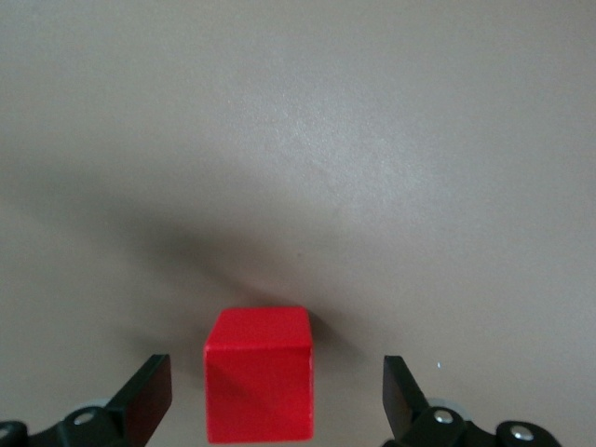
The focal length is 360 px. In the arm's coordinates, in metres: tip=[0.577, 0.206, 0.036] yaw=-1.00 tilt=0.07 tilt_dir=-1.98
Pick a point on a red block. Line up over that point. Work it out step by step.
Red block: at (258, 375)
Going straight down, the gripper lands at: (278, 363)
Gap right in the image: about -0.008 m
Gap up in the image: about 0.003 m
Image right, in the arm's axes = (cos(yaw), sin(yaw)) = (cos(-1.00), sin(-1.00)) = (0.540, -0.841)
Image up, in the arm's axes = (-sin(yaw), cos(yaw)) = (0.841, 0.540)
Move = gap right * image right + gap up * image up = -0.008 * (0.540, -0.841) + 0.003 * (0.841, 0.540) = (-0.002, 0.008) m
New position = tip + move = (0.577, 0.206) + (-0.002, 0.008) = (0.575, 0.214) m
Length of the move = sqrt((-0.002)^2 + 0.008^2) = 0.008 m
Lined up before the move (within 0.02 m)? 0.008 < 0.02, so yes
